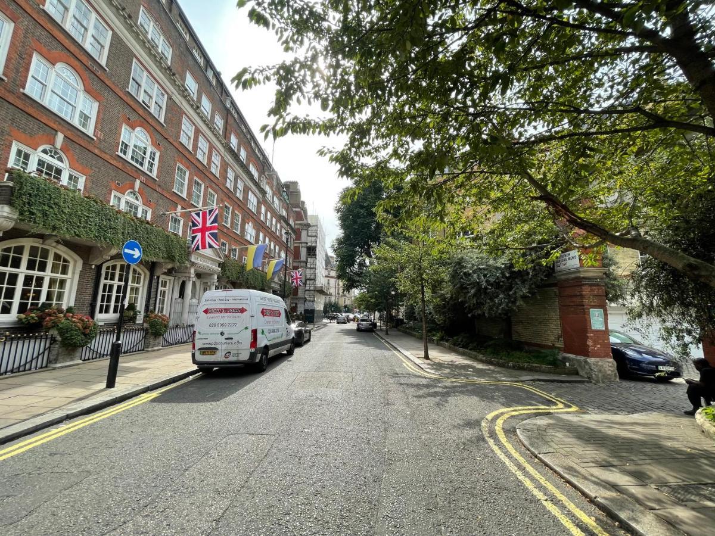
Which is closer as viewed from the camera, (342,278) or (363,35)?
(363,35)

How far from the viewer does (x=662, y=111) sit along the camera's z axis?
19.1 feet

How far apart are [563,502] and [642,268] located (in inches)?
246

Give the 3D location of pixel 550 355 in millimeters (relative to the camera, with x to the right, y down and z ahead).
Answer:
(6884, 3129, 11125)

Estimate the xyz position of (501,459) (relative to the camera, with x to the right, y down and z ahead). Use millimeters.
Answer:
(1953, 2589, 4223)

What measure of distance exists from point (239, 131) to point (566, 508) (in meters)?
29.9

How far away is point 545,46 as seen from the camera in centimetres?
466

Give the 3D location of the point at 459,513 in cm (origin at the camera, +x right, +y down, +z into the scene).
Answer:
(99, 237, 303)

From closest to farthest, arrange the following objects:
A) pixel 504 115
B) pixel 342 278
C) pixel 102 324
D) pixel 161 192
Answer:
pixel 504 115
pixel 102 324
pixel 161 192
pixel 342 278

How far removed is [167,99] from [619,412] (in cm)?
2261

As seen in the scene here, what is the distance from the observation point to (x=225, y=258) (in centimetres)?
2192

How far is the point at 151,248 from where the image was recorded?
14188mm

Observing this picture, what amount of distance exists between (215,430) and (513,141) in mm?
7358

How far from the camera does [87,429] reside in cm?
506

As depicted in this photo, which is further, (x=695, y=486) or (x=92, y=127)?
(x=92, y=127)

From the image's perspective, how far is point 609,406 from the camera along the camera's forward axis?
23.1 feet

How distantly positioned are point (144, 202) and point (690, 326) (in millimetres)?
20124

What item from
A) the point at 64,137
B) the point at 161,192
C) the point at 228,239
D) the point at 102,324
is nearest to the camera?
the point at 64,137

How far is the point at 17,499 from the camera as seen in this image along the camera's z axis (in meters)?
3.13

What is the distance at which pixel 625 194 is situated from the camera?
878cm

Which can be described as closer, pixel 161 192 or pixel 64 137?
pixel 64 137

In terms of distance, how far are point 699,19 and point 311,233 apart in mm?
52827

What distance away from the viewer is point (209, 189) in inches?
848
